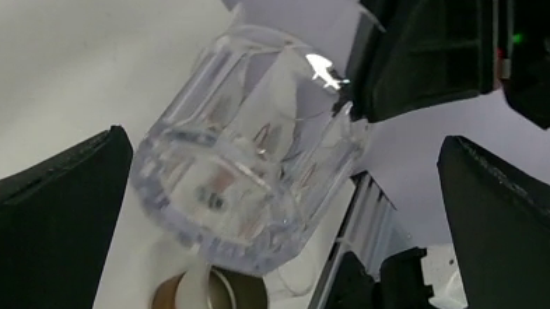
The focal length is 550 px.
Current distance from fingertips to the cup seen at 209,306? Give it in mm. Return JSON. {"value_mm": 344}
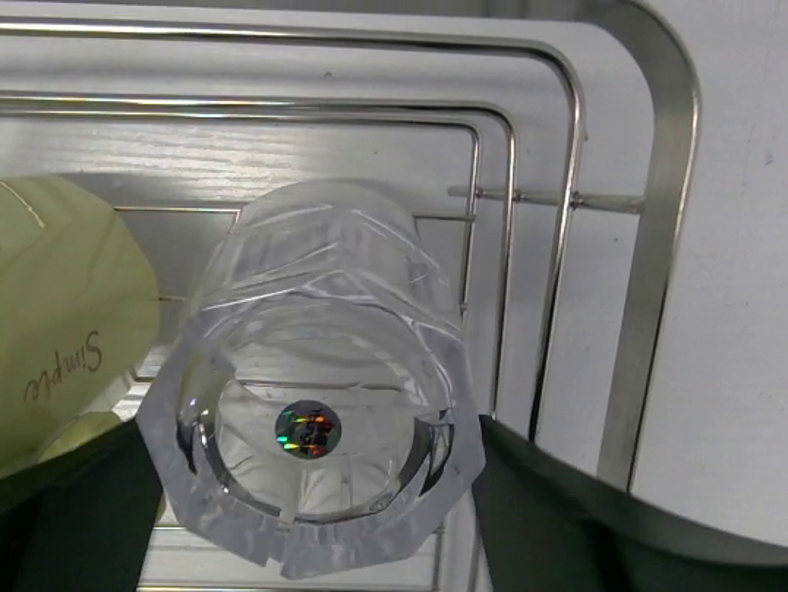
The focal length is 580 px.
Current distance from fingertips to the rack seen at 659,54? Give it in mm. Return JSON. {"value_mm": 105}
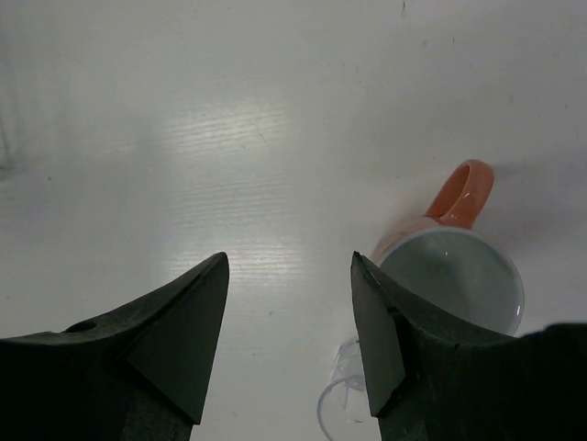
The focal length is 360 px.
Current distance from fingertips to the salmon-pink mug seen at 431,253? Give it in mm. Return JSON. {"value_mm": 167}
